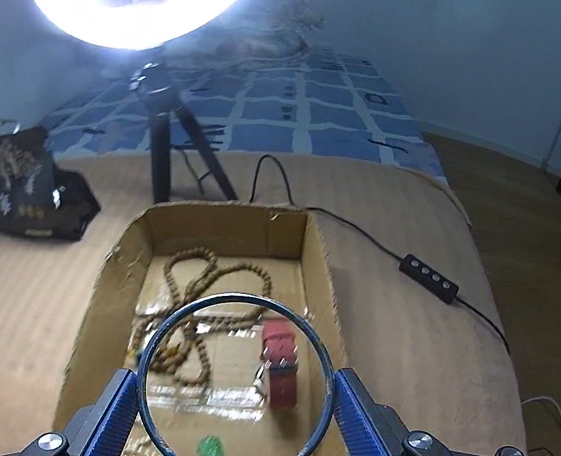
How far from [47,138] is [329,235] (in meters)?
0.330

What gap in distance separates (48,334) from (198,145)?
0.247 meters

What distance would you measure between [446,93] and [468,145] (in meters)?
0.292

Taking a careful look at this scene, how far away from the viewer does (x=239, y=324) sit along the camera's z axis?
0.279 meters

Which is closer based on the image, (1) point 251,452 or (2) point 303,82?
(1) point 251,452

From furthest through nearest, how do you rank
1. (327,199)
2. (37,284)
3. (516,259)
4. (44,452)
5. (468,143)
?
(468,143) > (516,259) > (327,199) > (37,284) > (44,452)

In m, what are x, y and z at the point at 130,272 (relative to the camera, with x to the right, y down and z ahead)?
(-0.135, 0.038, 0.282)

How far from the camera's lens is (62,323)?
0.269 meters

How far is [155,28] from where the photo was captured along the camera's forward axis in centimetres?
24.0

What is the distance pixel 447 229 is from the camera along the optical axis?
41.8cm

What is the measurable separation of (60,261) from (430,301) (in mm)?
410

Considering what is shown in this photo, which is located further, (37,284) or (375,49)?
(375,49)

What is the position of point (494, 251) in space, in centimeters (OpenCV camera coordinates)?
(68.0, 4.4, 91.8)

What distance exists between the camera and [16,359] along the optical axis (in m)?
0.229

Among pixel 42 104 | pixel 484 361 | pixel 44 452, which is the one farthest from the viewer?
pixel 42 104

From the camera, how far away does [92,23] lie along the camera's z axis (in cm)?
23.9

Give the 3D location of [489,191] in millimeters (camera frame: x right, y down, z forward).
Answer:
(853, -183, 1192)

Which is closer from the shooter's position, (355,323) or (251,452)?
(251,452)

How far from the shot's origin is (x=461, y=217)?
0.449 metres

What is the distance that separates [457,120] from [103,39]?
1.664 meters

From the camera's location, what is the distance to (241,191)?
0.442 meters

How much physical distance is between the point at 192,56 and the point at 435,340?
1.030 meters

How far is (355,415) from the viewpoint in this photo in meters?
0.086
